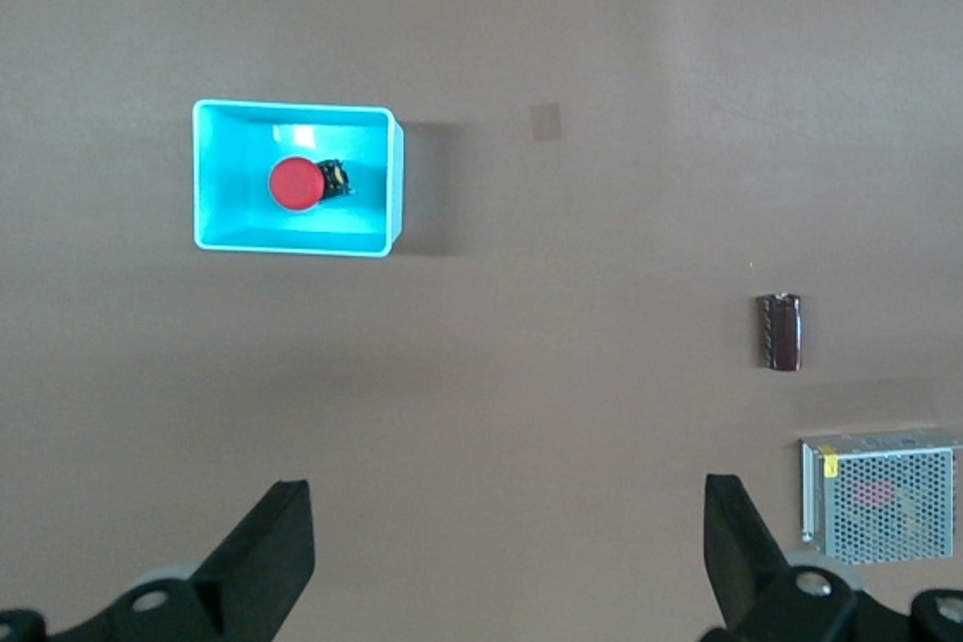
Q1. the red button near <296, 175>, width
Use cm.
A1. 3.7 cm

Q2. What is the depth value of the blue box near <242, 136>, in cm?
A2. 53.3 cm

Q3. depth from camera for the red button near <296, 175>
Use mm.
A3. 471 mm

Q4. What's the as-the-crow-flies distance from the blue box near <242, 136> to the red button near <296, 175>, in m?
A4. 0.100 m

